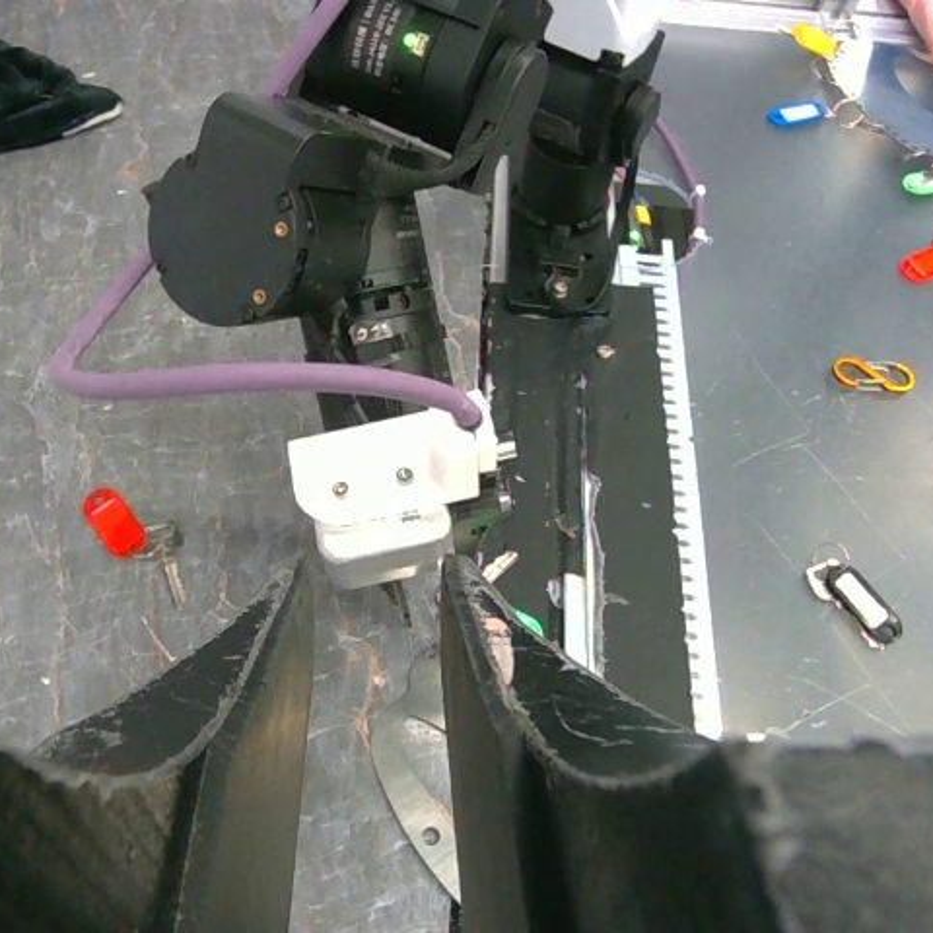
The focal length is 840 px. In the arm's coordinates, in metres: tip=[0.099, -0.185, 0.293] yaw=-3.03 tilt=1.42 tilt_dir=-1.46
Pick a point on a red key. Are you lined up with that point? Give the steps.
Red key: pixel (111, 516)
Where the gripper would land if lowered straight down: (381, 821)
Gap right in the picture: about -0.149 m
Gap up in the picture: about 0.160 m
Picture right, in the arm's axes = (cos(yaw), sin(yaw)) = (cos(-3.03), sin(-3.03)) = (-0.994, -0.111)
Picture up, in the arm's axes = (-sin(yaw), cos(yaw)) = (0.111, -0.994)
Move = gap right * picture right + gap up * picture up = -0.149 * (-0.994, -0.111) + 0.160 * (0.111, -0.994) = (0.166, -0.143) m
Target = tip + move = (0.099, -0.185) + (0.166, -0.143) = (0.265, -0.328) m
Length of the move = sqrt(0.166^2 + (-0.143)^2) = 0.219 m
Lined up (within 0.02 m)? 0.219 >= 0.02, so no
